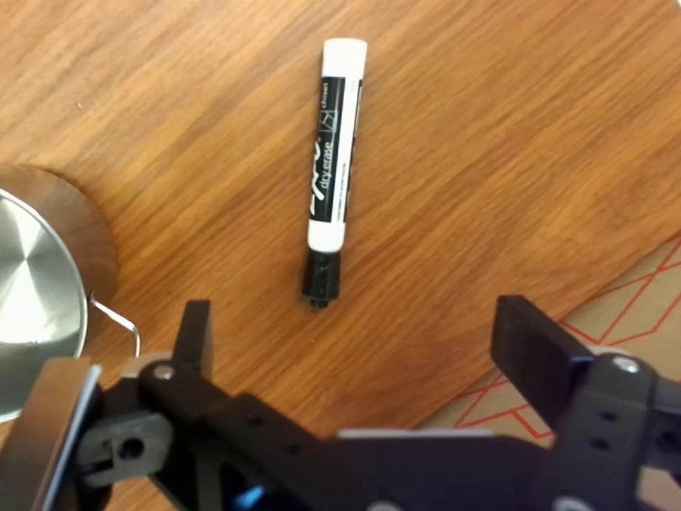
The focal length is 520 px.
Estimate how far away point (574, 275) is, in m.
0.27
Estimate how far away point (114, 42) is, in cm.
23.8
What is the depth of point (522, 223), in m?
0.27
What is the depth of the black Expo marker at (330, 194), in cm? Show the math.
True size ≈ 12.7 cm
Edges: (320, 307), (346, 38)
Size in pixels = √((346 − 320)² + (307 − 38)²) = 270 px
Distance = focal length × true size / size in pixels = 520 × 12.7 / 270 = 24.5 cm
